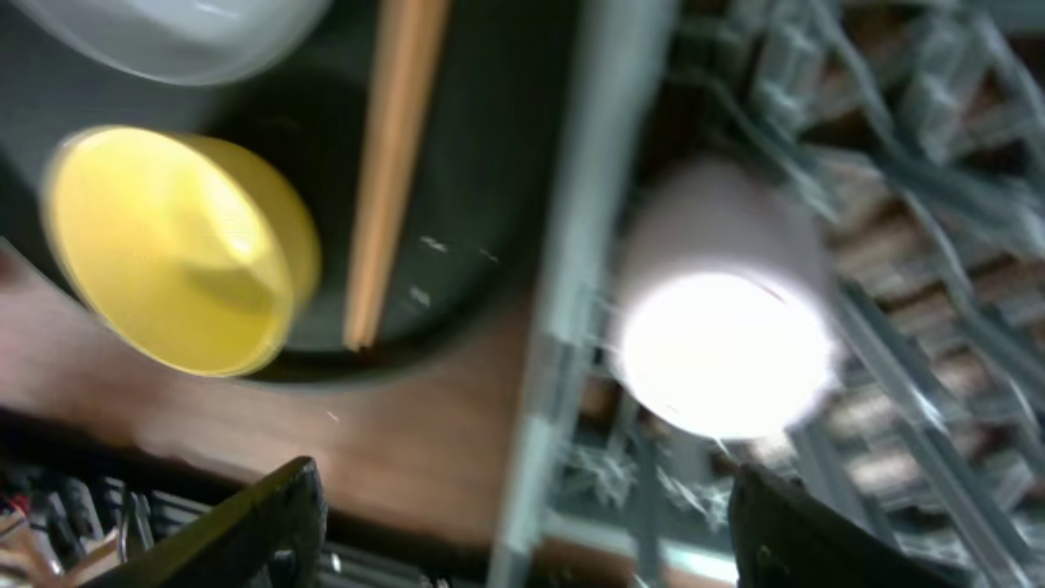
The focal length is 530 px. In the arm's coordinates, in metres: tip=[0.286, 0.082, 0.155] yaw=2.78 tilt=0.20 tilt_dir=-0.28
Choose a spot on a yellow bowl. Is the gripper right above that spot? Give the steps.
Yellow bowl: pixel (183, 231)
Spot straight below the gripper: (562, 319)
Gap right in the image ≈ -0.219 m
Gap up in the image ≈ -0.021 m (as if seen from straight overhead; perspective puts the point's pixel above the landing spot)
Image right, in the arm's axes = (cos(yaw), sin(yaw)) = (cos(2.78), sin(2.78)) = (-0.935, 0.354)
Image up, in the arm's axes = (-sin(yaw), cos(yaw)) = (-0.354, -0.935)
Move = gap right · image right + gap up · image up = -0.219 · (-0.935, 0.354) + (-0.021) · (-0.354, -0.935) = (0.212, -0.058) m
Goal = tip + move = (0.286, 0.082) + (0.212, -0.058) = (0.498, 0.024) m
Distance to move = √(0.212² + (-0.058)²) = 0.220 m
Lined up (within 0.02 m)? 0.220 ≥ 0.02, so no
